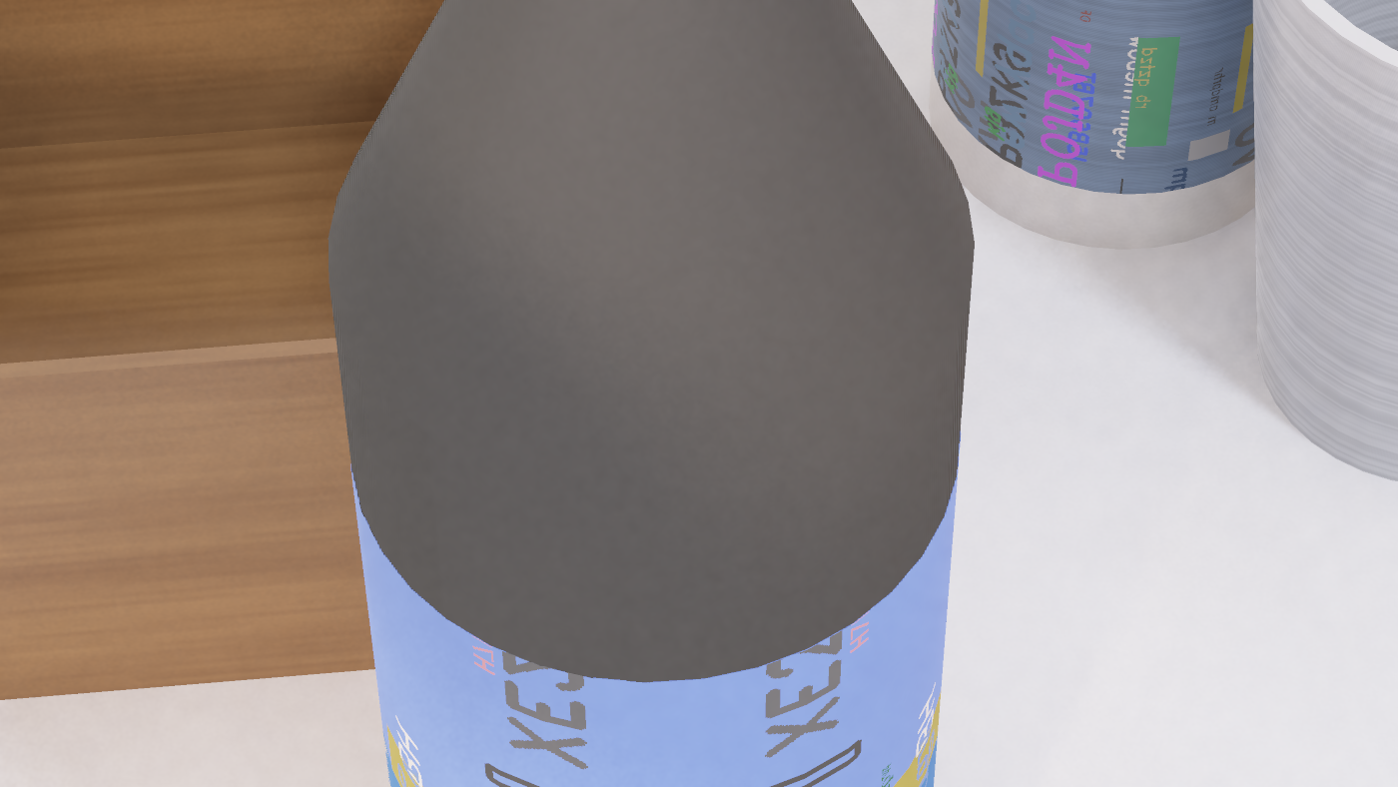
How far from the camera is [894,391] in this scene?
43.8 centimetres

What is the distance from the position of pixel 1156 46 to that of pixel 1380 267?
0.210 ft

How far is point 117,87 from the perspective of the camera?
70.3 centimetres

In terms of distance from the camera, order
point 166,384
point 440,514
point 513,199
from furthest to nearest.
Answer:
point 166,384, point 440,514, point 513,199

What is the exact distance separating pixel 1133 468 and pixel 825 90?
26.0 cm

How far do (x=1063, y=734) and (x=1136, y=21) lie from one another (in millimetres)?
121

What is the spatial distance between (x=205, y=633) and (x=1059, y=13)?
0.583ft

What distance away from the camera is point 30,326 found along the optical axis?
2.250ft

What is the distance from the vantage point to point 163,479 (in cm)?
59.8

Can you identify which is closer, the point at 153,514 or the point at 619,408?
the point at 619,408

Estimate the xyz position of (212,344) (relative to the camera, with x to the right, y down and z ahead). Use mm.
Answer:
(-86, -9, 683)

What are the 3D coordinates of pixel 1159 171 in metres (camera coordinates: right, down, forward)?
(0.081, -0.039, 0.684)

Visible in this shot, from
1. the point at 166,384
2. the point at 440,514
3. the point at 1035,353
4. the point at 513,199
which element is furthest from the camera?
the point at 1035,353

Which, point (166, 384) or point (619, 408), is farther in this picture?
point (166, 384)

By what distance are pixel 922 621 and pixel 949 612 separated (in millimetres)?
167

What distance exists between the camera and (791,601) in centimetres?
45.3

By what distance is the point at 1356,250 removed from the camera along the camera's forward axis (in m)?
0.619

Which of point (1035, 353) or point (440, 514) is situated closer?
point (440, 514)

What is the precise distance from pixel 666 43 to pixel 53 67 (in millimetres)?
314

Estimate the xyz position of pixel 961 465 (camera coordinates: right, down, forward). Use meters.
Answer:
(0.045, 0.013, 0.669)

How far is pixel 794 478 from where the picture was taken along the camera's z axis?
1.426 ft

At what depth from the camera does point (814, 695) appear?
47.1 cm

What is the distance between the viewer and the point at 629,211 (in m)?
0.415
